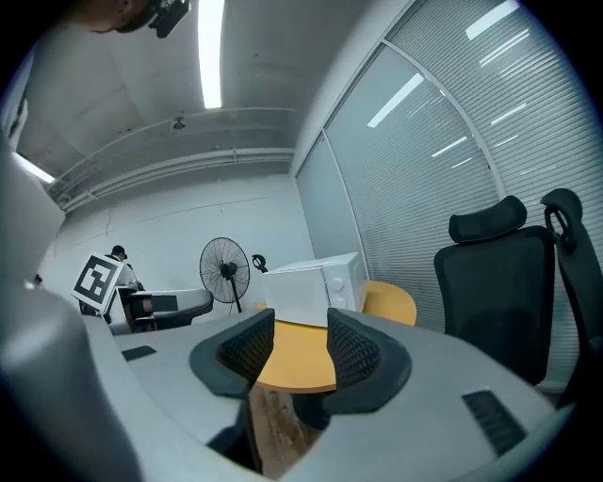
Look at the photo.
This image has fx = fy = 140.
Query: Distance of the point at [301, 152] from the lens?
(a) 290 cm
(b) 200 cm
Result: b
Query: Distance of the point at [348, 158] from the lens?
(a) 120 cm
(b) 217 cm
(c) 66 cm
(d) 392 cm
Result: a
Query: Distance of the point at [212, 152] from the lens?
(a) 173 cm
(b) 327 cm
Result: a
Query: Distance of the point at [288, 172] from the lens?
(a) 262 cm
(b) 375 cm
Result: a
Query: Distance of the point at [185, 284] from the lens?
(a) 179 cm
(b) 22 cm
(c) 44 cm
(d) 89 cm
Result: a
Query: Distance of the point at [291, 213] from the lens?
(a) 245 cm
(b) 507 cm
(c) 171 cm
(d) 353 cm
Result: a
